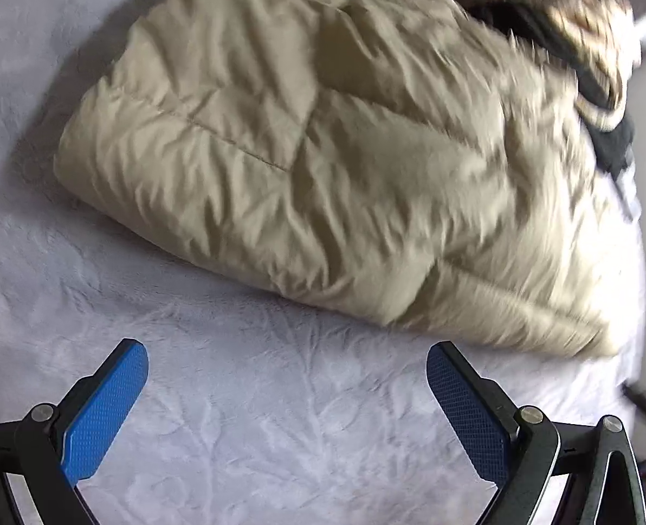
[request] I want to know how far pixel x=228, y=327 is from the camera. Answer in cm. Digits only.
[reply] 17.2
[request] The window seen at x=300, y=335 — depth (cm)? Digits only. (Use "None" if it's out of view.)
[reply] None
[request] Find the depth of pixel x=400, y=126. Answer in cm. Digits only.
[reply] 16.7
[request] How far is it from pixel x=291, y=89 over to the beige quilted coat seen at x=336, y=147 (cm)? Digits only. (Use "None" if it's out of view.)
[reply] 4.3
